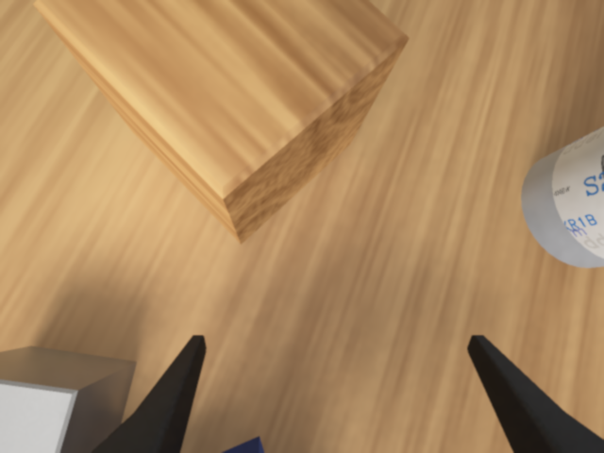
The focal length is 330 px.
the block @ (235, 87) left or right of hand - Left.
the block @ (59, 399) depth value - 7.0 cm.
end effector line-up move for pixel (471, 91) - Right 6.3 cm; up 5.0 cm.
